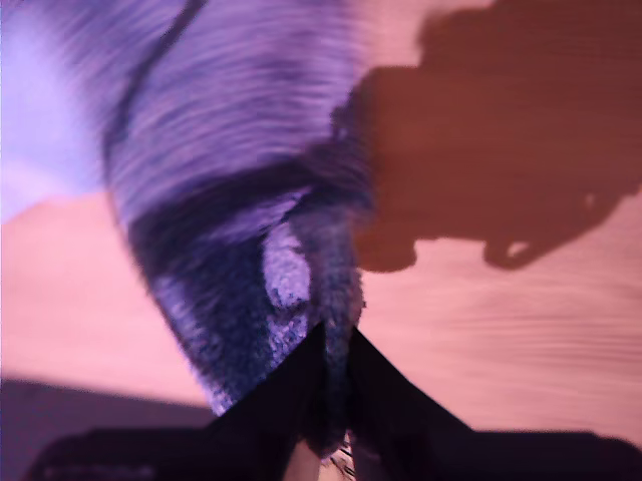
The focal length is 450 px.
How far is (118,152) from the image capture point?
0.545ft

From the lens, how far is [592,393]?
0.711 feet

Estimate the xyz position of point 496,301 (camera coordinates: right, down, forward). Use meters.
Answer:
(0.072, 0.025, 0.194)

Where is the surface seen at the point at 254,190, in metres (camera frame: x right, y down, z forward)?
(-0.026, -0.018, 0.159)

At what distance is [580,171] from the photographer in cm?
16.7

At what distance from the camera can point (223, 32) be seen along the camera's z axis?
0.146 meters

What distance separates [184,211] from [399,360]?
0.118 meters

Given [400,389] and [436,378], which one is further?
[436,378]

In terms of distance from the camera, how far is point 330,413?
103 mm

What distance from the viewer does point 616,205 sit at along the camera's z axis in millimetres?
172

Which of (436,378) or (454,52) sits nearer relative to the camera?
(454,52)

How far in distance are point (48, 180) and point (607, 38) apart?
0.203 m

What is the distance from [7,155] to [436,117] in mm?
159

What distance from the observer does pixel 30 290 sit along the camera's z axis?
0.202 meters

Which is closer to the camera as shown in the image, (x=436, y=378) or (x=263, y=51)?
(x=263, y=51)

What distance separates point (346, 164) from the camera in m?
0.163

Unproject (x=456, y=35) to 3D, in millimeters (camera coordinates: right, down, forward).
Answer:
(42, -67, 148)

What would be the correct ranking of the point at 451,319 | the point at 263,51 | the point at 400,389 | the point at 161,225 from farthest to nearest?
the point at 451,319
the point at 161,225
the point at 263,51
the point at 400,389

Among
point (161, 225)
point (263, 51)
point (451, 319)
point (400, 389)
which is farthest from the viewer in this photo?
point (451, 319)

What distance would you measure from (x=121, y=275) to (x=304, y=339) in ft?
0.369

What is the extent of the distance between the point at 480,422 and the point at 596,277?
93mm

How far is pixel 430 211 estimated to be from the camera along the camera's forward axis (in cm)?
17.7
